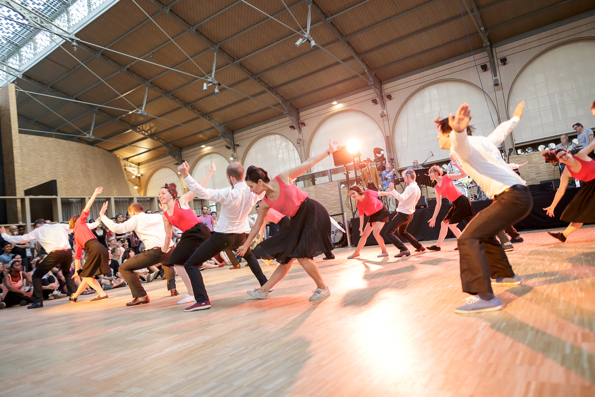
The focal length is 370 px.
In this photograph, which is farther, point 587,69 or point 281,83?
point 281,83

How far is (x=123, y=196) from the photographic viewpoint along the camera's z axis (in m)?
17.4

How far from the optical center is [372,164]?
15766 millimetres

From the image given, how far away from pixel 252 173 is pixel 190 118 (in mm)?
17374

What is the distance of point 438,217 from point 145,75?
45.5ft

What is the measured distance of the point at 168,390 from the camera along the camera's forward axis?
1630 mm

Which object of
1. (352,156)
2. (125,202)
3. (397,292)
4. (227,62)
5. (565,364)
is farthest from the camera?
(125,202)

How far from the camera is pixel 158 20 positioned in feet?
43.6

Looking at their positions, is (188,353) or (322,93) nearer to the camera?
(188,353)

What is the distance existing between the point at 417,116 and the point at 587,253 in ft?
40.2

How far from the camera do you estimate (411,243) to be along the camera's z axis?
629 centimetres

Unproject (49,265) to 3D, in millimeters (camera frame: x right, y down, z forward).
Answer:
(-4074, 1099, 6016)

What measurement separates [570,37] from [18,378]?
54.5 feet

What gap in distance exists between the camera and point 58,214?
584 inches

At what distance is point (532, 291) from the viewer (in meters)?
2.61

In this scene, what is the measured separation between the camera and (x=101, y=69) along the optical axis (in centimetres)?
1611

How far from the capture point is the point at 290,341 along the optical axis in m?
2.15

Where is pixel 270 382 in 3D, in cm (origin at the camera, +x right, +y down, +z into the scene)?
(-12, 80, 158)

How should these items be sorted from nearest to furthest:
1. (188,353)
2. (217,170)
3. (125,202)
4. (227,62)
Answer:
(188,353) < (227,62) < (125,202) < (217,170)

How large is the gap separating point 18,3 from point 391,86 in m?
14.0

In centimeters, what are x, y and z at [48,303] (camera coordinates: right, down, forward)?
(-452, 192, 666)

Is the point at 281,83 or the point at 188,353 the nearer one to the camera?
the point at 188,353

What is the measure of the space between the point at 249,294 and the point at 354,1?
38.6 feet
